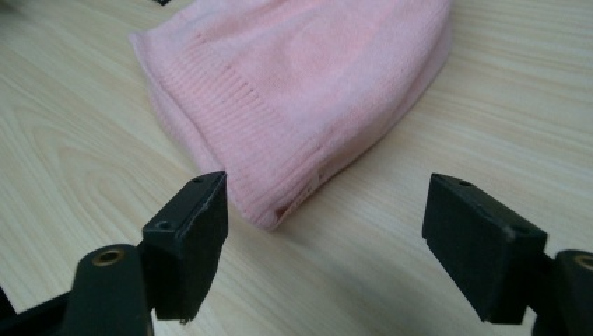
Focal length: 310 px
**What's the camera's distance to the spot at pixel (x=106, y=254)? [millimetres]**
About 64 mm.

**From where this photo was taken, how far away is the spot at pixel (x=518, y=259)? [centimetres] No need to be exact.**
About 6 cm.

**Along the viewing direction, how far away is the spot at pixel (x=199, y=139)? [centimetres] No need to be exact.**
About 17 cm.

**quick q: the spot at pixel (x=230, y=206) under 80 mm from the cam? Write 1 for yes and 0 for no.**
0

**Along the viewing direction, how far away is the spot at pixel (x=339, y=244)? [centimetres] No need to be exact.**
About 14 cm.

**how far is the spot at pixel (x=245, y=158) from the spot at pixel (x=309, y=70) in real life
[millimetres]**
About 66 mm.

